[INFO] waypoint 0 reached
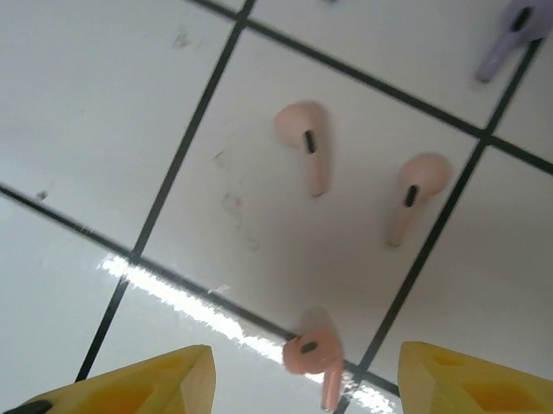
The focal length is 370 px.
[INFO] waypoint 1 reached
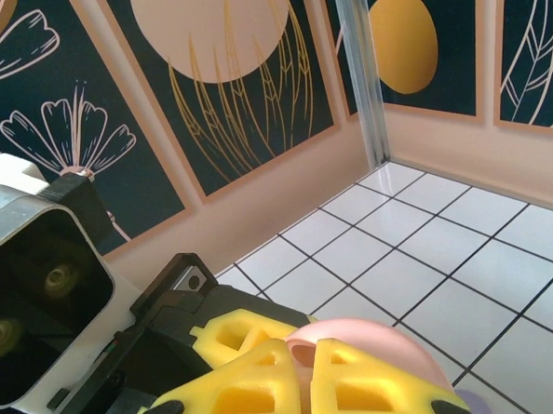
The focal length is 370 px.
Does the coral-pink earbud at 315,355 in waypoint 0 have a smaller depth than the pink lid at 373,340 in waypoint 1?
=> no
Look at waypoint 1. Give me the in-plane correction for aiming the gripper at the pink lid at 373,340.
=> right 0.7 inches, up 0.2 inches
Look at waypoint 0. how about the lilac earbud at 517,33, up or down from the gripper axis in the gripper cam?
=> up
